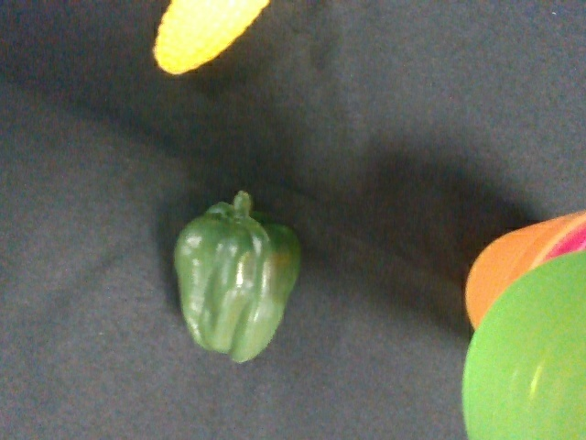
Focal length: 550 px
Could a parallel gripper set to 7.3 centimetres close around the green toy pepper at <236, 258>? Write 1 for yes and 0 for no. 1
